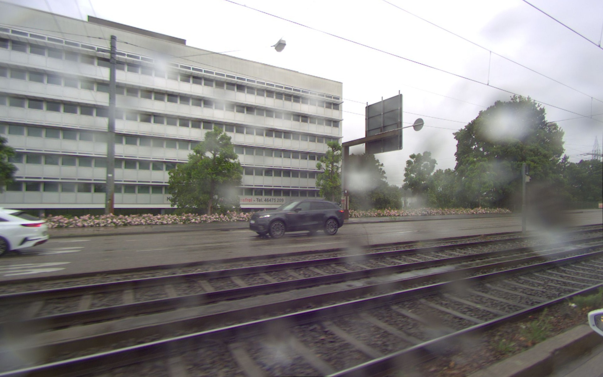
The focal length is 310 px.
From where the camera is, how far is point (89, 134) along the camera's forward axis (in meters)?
42.6

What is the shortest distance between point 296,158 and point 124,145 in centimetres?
2819

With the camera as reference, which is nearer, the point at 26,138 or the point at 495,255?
the point at 495,255

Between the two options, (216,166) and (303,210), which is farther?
(216,166)

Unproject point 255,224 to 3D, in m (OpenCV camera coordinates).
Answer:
(-2.19, 1.47, 13.90)

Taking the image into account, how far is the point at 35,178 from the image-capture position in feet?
131

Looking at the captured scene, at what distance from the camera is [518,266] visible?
7531 mm

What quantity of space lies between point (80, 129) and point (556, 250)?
168 feet

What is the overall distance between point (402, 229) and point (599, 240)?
7.55 metres

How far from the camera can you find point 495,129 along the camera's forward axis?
4400 centimetres

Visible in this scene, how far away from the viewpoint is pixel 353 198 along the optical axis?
144 ft

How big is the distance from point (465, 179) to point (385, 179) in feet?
36.5

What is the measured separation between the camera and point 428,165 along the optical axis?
32347mm

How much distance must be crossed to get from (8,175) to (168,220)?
8.72 m

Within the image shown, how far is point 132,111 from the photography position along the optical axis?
45.2 m

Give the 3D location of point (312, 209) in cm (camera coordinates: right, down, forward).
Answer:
(39, 84, 1453)

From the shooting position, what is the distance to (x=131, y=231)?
15.6 meters

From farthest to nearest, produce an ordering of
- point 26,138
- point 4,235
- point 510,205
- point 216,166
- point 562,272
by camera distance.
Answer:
point 510,205 → point 26,138 → point 216,166 → point 4,235 → point 562,272

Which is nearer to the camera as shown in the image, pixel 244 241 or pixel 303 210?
pixel 244 241

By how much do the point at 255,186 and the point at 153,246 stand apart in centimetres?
4374

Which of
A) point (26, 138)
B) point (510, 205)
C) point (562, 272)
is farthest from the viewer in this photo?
point (510, 205)

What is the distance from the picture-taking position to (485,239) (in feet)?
39.6

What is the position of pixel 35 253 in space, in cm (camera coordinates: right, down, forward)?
(-813, 182, 935)
